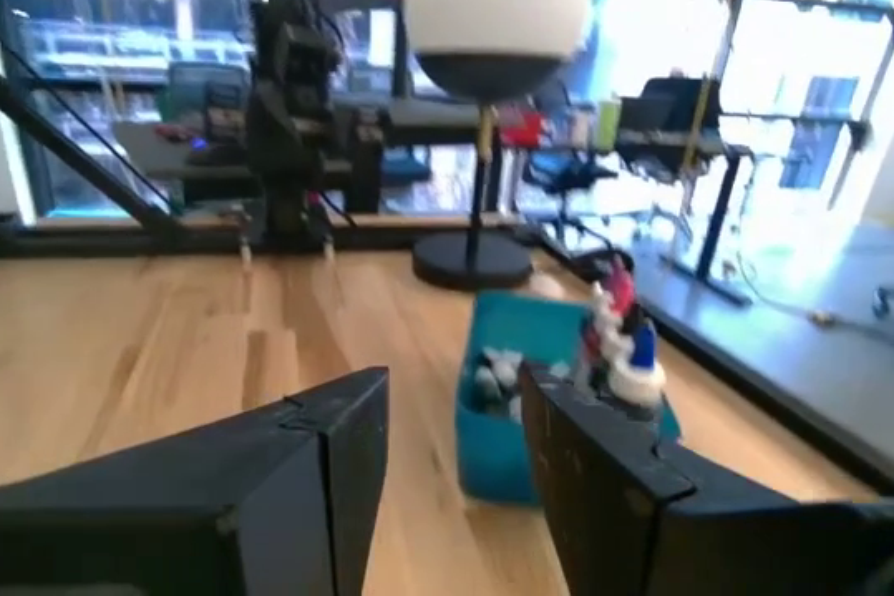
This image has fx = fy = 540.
Lateral offset, tool tip to the teal tub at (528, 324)? Roughly is fine.
right by 0.09 m

How far should I advance the hand so its fingertips are level with the teal tub? Roughly is fine.
~0.33 m

